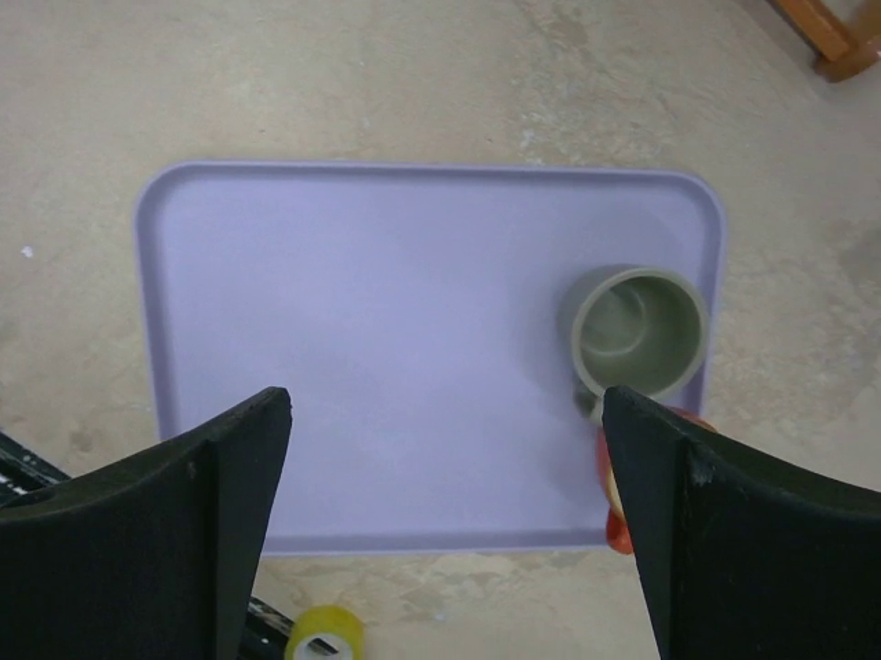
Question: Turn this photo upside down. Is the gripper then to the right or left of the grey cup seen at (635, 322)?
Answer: Right

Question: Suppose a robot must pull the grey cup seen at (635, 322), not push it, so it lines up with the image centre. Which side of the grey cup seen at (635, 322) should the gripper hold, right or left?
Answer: Left

